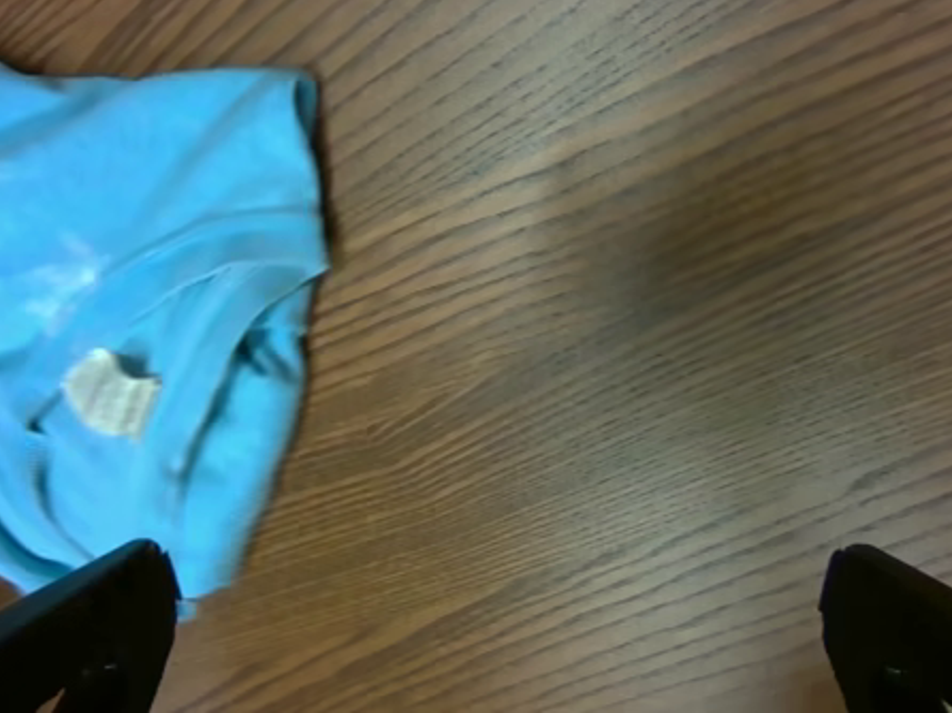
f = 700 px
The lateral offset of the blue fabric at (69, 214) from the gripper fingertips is 17 centimetres to the left.
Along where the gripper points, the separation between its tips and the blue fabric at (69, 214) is 20 centimetres.
